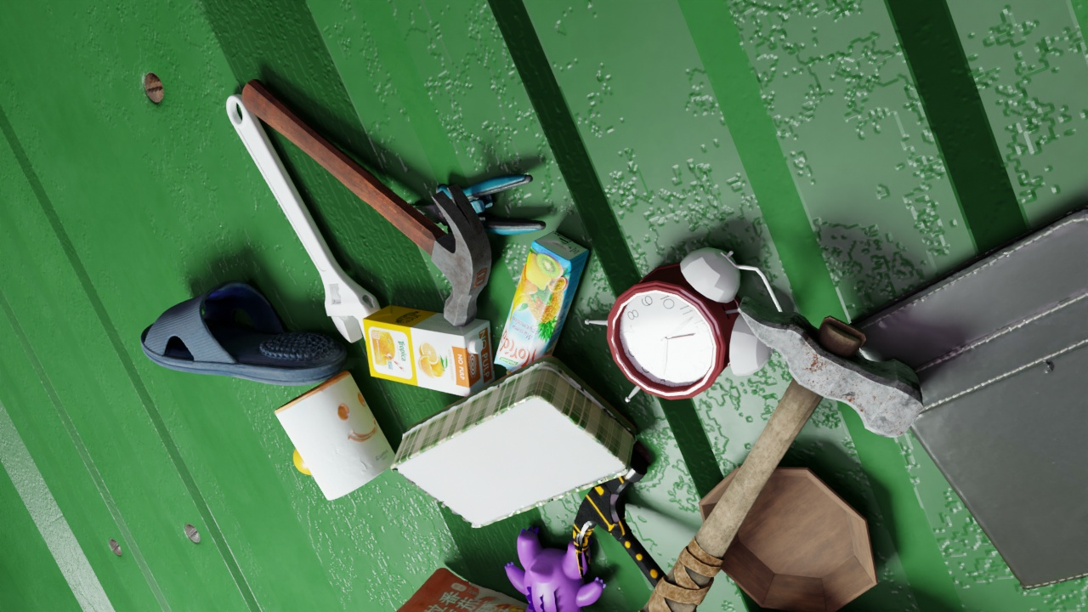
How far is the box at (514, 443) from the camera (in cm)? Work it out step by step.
Edge pixels: (425, 492), (606, 402)
Actual span across the line of sight ≈ 17.4 cm
Span in the image = √((606 - 425)² + (492 - 402)²) = 202 px
Focal length ≈ 780 px
Distance = focal length · actual span / span in the image = 780 · 17.4 / 202 = 67.2 cm
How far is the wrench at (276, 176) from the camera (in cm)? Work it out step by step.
Edge pixels: (226, 105), (365, 318)
Actual span across the line of sight ≈ 24.7 cm
Span in the image = √((365 - 226)² + (318 - 105)²) = 254 px
Distance = focal length · actual span / span in the image = 780 · 24.7 / 254 = 75.9 cm
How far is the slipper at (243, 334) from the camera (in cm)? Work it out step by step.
Edge pixels: (145, 329), (346, 357)
Actual span across the line of sight ≈ 21.1 cm
Span in the image = √((346 - 145)² + (357 - 329)²) = 203 px
Distance = focal length · actual span / span in the image = 780 · 21.1 / 203 = 81.1 cm
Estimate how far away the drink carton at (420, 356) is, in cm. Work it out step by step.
Edge pixels: (364, 340), (492, 360)
Actual span across the line of sight ≈ 11.9 cm
Span in the image = √((492 - 364)² + (360 - 340)²) = 130 px
Distance = focal length · actual span / span in the image = 780 · 11.9 / 130 = 71.4 cm
